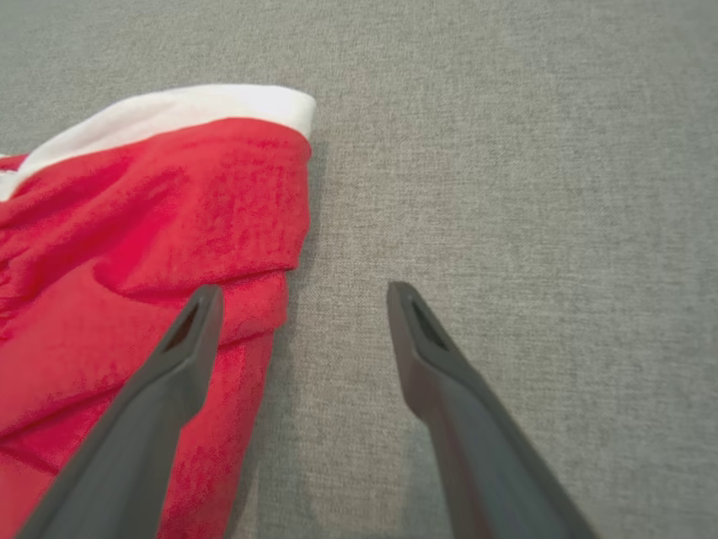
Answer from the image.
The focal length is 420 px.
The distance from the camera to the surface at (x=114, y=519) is 2.0 in.
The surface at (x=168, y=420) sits 2.7 in from the camera.
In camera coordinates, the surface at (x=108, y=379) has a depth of 4.4 in.
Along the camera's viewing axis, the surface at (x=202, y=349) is 3.2 in out.
